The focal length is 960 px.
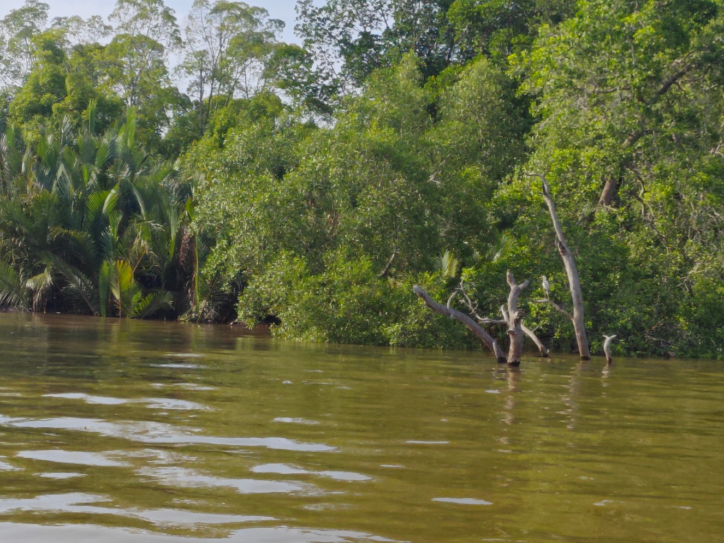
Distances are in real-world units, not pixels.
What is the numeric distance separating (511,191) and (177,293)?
11.2 metres

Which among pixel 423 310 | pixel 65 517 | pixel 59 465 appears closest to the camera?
pixel 65 517

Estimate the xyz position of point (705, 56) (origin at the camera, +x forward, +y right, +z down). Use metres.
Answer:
(21.73, 7.90, -4.94)

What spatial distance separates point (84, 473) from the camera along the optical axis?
15.5ft

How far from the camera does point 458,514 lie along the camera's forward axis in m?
4.03

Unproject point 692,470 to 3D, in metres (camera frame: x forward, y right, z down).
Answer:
(5.37, 1.85, 1.12)

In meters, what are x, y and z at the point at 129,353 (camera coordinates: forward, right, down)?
(13.54, -3.26, 1.14)

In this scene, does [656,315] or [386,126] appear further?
[386,126]

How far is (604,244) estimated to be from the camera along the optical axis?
20.2 meters

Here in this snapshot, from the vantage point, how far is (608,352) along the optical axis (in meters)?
14.8

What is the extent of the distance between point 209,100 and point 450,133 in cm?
2171

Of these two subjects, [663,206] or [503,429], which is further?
[663,206]

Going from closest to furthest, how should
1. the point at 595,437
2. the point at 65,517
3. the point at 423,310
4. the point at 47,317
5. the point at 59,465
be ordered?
the point at 65,517 < the point at 59,465 < the point at 595,437 < the point at 423,310 < the point at 47,317

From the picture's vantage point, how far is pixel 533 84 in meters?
24.3

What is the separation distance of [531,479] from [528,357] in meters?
12.2

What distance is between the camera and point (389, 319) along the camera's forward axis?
19.4 metres

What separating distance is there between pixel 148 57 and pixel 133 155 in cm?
1610

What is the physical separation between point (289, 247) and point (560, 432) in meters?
15.4

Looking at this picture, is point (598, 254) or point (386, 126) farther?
point (386, 126)

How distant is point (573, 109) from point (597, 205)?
91.0 inches

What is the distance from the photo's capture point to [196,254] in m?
25.9

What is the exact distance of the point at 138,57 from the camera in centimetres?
4422

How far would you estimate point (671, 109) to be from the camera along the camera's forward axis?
2199 cm
